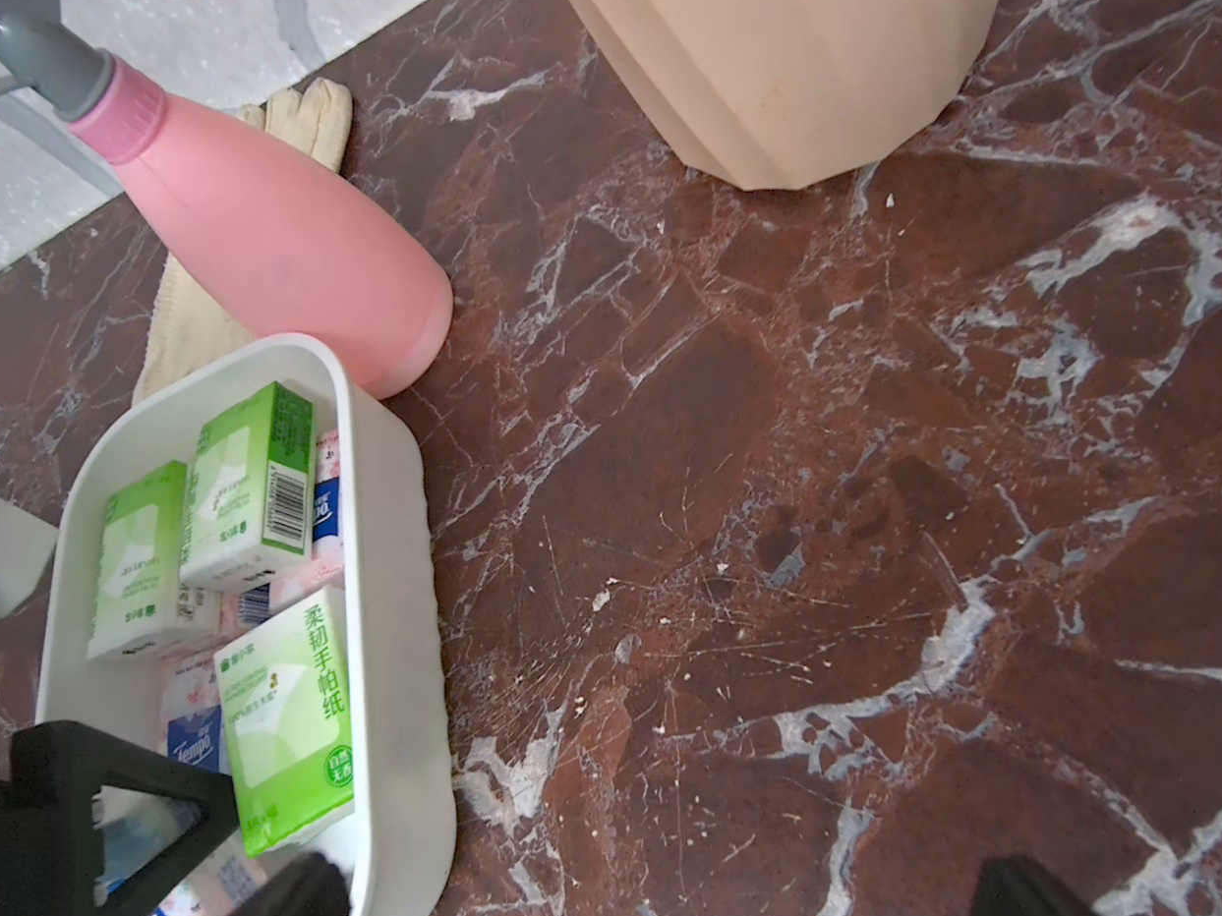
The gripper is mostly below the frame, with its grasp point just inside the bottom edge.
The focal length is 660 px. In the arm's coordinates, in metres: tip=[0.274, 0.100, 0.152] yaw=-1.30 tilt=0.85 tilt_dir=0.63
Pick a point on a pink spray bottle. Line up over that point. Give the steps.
Pink spray bottle: at (267, 205)
Spot straight below the gripper: (820, 800)
Gap right in the image ~ -0.189 m
Gap up in the image ~ 0.205 m
Image right, in the arm's axes = (cos(yaw), sin(yaw)) = (cos(-1.30), sin(-1.30)) = (0.267, -0.964)
Image up, in the arm's axes = (-sin(yaw), cos(yaw)) = (0.964, 0.267)
Move = gap right * image right + gap up * image up = -0.189 * (0.267, -0.964) + 0.205 * (0.964, 0.267) = (0.147, 0.237) m
Target = tip + move = (0.274, 0.100) + (0.147, 0.237) = (0.421, 0.337) m
Length of the move = sqrt(0.147**2 + 0.237**2) = 0.279 m
Already lined up (within 0.02 m)? 0.279 >= 0.02, so no
